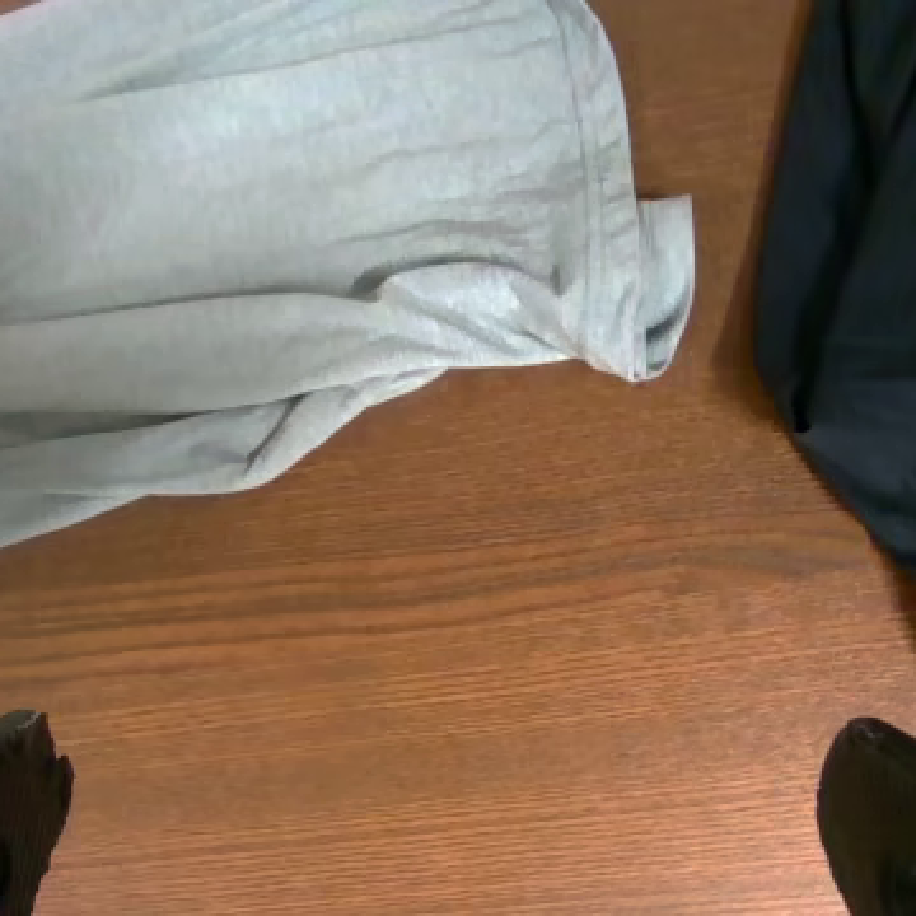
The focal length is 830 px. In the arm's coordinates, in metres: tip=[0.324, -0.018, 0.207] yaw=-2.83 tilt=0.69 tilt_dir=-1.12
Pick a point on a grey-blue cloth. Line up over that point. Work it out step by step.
Grey-blue cloth: at (36, 281)
Where the gripper would land: (509, 701)
Error right in the image ≈ -0.212 m
Error up in the image ≈ 0.180 m
Image right, in the arm's axes = (cos(yaw), sin(yaw)) = (cos(-2.83), sin(-2.83)) = (-0.952, -0.307)
Image up, in the arm's axes = (-sin(yaw), cos(yaw)) = (0.307, -0.952)
Move = error right × image right + error up × image up = -0.212 × (-0.952, -0.307) + 0.180 × (0.307, -0.952) = (0.257, -0.106) m
New position = tip + move = (0.324, -0.018) + (0.257, -0.106) = (0.581, -0.124) m
Length of the move = √(0.257² + (-0.106)²) = 0.278 m
Already lined up (within 0.02 m)? 0.278 ≥ 0.02, so no
